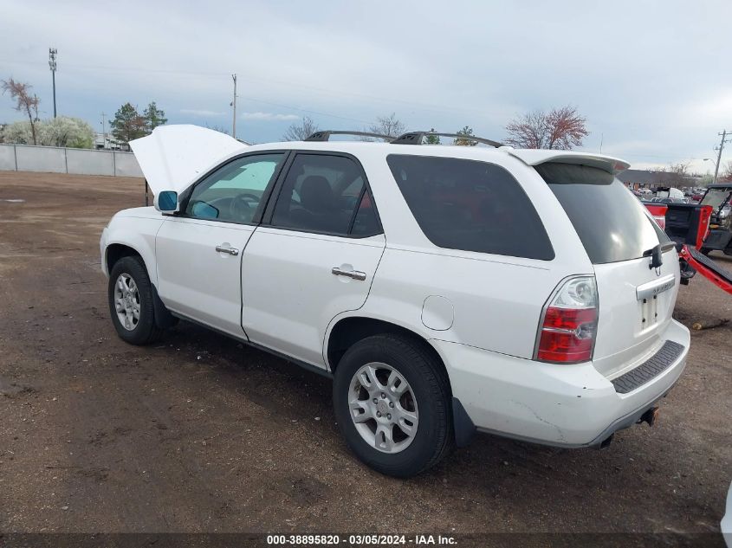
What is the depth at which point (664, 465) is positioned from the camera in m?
3.39

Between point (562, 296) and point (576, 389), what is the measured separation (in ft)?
1.33

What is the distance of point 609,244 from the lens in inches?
105

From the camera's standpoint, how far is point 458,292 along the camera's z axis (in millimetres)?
2604

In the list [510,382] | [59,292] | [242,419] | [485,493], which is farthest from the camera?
[59,292]

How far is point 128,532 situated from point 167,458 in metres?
0.63

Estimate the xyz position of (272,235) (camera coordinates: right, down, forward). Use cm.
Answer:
(-60, -25, 353)

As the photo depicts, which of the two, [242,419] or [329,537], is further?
[242,419]

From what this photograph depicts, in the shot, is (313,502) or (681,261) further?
(681,261)

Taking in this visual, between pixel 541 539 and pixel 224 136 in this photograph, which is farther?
pixel 224 136

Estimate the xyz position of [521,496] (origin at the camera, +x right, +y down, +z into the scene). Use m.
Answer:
(0.84, 1.21, 2.98)

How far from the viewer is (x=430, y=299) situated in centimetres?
269

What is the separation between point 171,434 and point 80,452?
1.65 ft

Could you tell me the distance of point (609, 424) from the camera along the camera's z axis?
2.48 m

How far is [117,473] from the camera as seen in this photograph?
9.74 ft

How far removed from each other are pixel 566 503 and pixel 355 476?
3.76ft

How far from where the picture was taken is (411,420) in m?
2.87

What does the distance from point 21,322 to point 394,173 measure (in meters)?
4.42

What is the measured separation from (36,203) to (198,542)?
19.2 metres

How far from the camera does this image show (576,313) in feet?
7.80

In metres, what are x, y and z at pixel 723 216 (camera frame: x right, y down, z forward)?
(8.91, -1.42, 13.61)

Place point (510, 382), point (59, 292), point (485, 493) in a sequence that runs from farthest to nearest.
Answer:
point (59, 292) → point (485, 493) → point (510, 382)

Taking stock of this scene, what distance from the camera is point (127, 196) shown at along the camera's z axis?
78.9 ft
